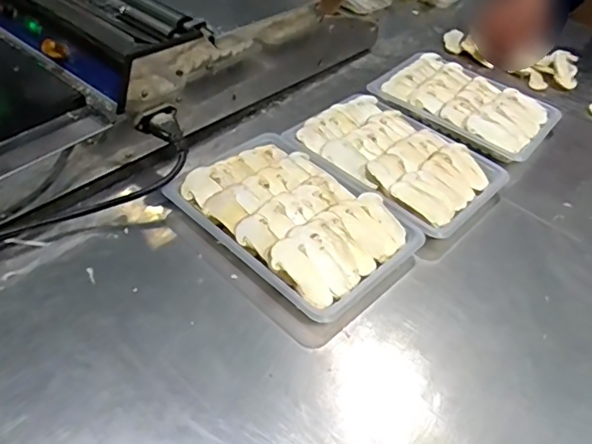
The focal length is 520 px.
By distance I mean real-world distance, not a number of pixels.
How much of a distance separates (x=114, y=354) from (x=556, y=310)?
368 millimetres

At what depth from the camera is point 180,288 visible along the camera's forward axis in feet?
1.409

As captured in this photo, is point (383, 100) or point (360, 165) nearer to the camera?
point (360, 165)

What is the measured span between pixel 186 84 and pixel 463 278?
0.384m

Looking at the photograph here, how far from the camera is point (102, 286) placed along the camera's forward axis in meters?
0.426

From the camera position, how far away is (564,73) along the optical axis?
2.469 ft

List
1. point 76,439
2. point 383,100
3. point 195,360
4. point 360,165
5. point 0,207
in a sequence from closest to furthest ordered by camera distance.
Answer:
point 76,439 → point 195,360 → point 0,207 → point 360,165 → point 383,100

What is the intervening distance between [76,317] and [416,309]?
0.271m

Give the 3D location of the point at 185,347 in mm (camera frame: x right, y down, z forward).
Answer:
(-83, 94, 390)

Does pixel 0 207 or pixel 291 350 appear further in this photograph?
pixel 0 207

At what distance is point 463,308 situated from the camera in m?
0.438

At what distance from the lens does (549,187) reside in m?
0.574

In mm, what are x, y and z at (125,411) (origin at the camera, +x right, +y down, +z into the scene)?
(-117, 130, 354)

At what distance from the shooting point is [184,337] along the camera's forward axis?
39.5 centimetres

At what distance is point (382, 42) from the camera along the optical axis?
800 millimetres

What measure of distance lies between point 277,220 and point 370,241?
85 millimetres

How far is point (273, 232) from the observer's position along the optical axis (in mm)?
441

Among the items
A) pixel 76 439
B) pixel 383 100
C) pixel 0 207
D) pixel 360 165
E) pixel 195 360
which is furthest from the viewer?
pixel 383 100

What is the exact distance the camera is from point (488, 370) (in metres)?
0.403

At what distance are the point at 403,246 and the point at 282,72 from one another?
13.12 inches

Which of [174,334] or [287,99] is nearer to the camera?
[174,334]

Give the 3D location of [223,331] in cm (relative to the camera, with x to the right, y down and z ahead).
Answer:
(-5.7, 8.6, 40.3)

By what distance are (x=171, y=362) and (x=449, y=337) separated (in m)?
0.219
